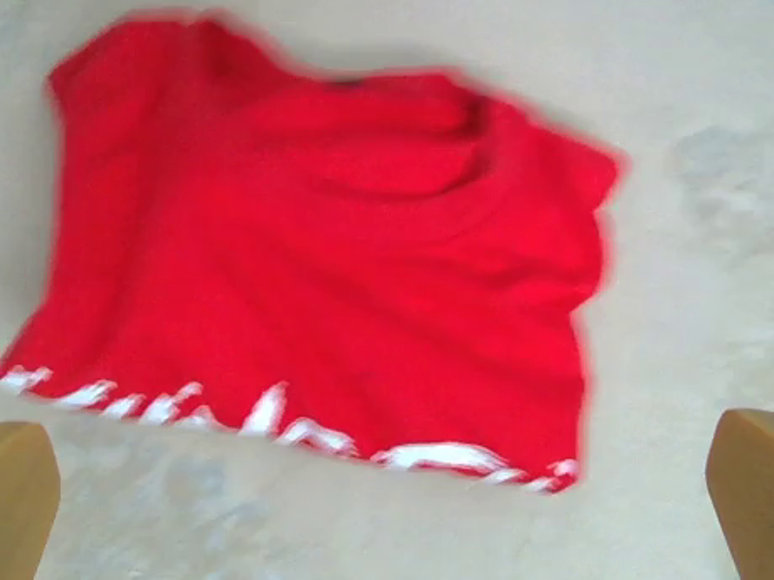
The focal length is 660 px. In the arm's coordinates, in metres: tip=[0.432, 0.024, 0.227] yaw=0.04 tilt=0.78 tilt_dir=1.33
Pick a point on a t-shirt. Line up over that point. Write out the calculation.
T-shirt: pixel (327, 261)
Spot straight below the gripper: (253, 415)
Offset right in the image ≈ 0.027 m
Offset up in the image ≈ 0.062 m
Image right, in the arm's axes = (cos(yaw), sin(yaw)) = (cos(0.04), sin(0.04)) = (0.999, 0.040)
Image up, in the arm's axes = (-sin(yaw), cos(yaw)) = (-0.040, 0.999)
Move = offset right × image right + offset up × image up = 0.027 × (0.999, 0.040) + 0.062 × (-0.040, 0.999) = (0.024, 0.063) m
New position = tip + move = (0.432, 0.024) + (0.024, 0.063) = (0.456, 0.087) m
Length of the move = √(0.024² + 0.063²) = 0.067 m
Lined up already (within 0.02 m)? 0.067 ≥ 0.02, so no
